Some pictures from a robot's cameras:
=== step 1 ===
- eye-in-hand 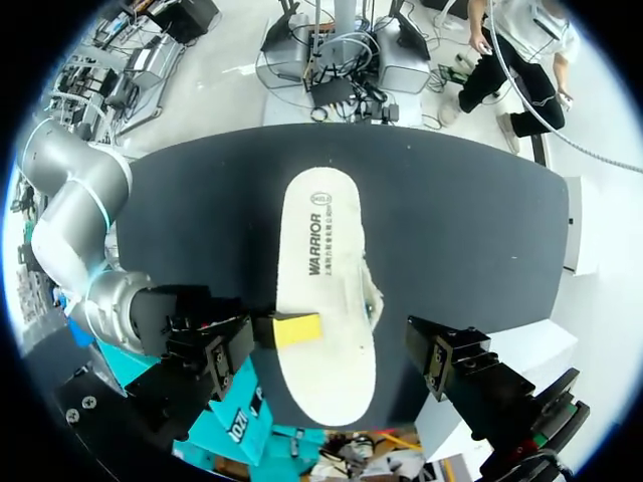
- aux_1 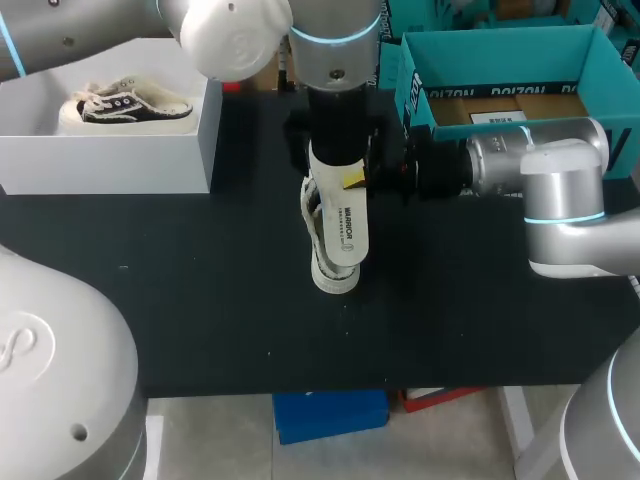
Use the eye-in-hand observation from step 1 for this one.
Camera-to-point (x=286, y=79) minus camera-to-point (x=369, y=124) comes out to 489 mm.
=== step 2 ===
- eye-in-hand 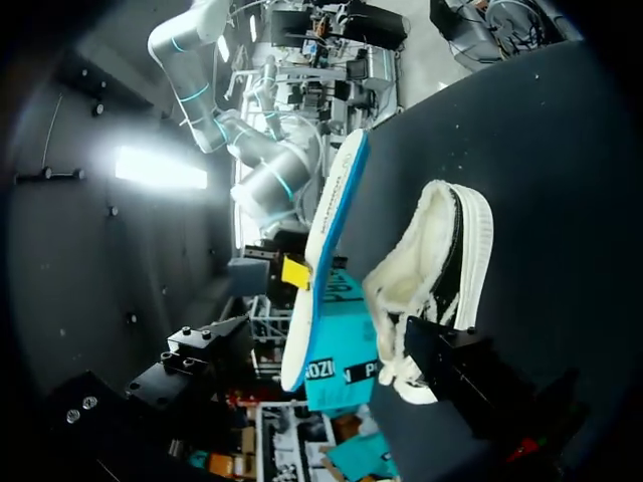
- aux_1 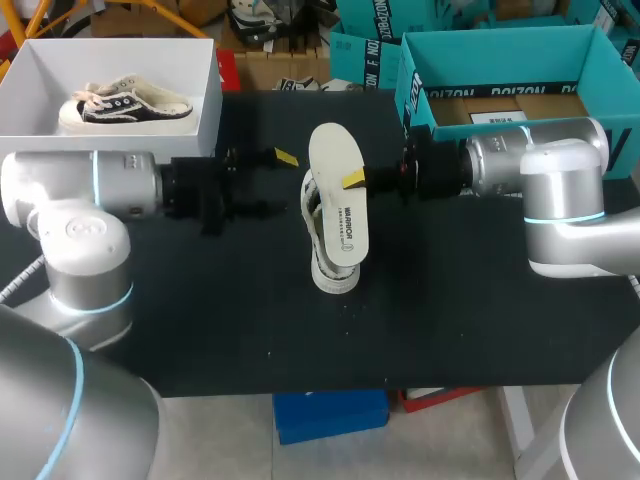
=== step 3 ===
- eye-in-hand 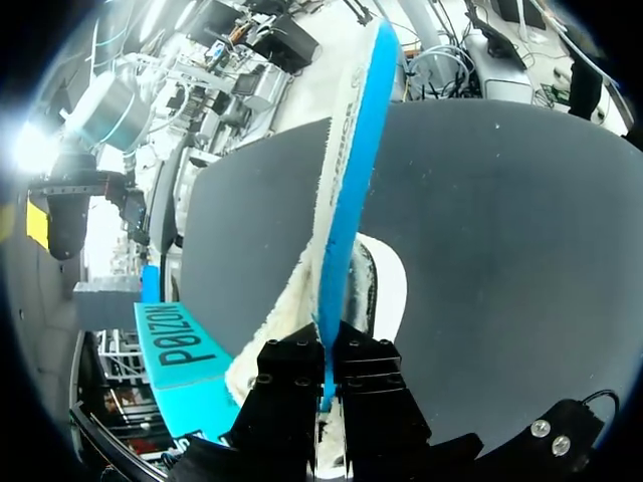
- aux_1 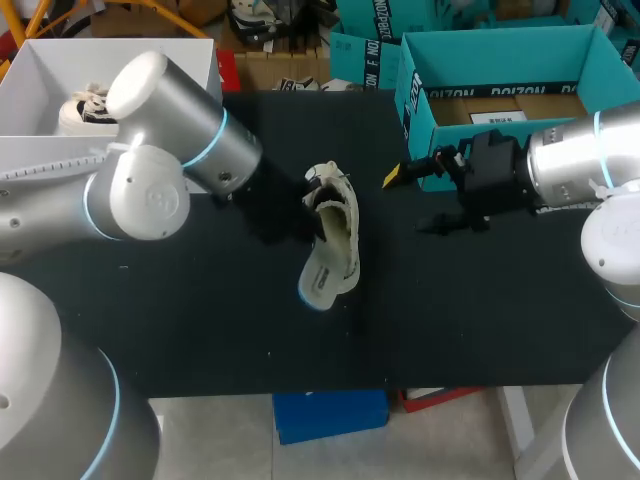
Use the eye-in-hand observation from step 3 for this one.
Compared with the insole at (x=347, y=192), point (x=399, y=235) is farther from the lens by 98 mm.
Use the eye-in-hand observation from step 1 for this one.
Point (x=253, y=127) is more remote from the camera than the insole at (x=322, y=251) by 126 mm.
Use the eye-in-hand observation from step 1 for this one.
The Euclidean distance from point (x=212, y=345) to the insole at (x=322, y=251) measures 117 mm.
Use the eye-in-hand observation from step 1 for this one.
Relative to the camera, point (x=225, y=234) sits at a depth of 327 mm.
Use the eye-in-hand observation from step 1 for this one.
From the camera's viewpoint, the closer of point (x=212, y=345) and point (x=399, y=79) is point (x=212, y=345).
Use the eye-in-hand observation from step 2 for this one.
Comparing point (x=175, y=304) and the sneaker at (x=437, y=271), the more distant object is point (x=175, y=304).
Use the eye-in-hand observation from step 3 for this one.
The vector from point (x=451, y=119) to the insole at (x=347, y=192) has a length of 156 mm.
